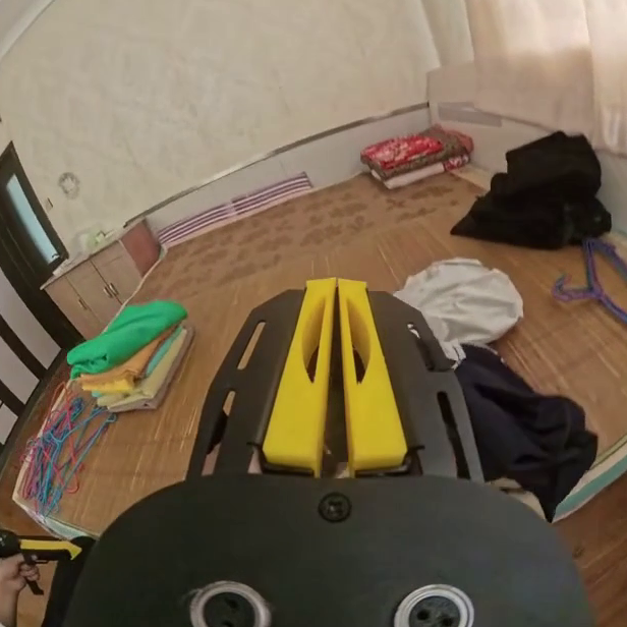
How distant is point 393,100 from point 561,306 (feet)?
=> About 5.6 ft.
Tell me: point 187,98 or point 503,283, which is nearer the camera?
=> Point 503,283.
From this vantage point, how far off is point 163,207 (feet)?
=> About 6.2 ft.
Depth check: which is nearer the camera, point 587,269 or point 393,100?
=> Point 587,269.
